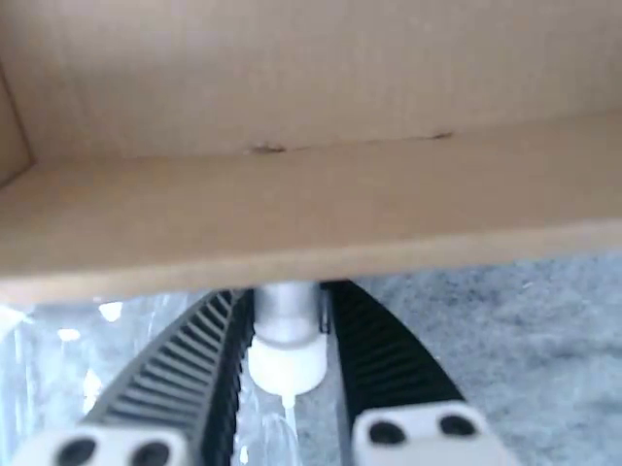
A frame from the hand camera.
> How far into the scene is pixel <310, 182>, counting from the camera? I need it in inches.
3.4 inches
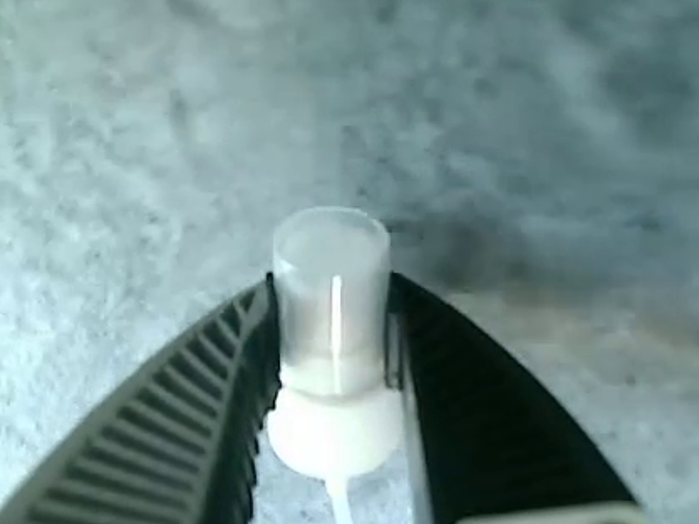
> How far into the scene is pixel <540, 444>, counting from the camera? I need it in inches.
3.6 inches
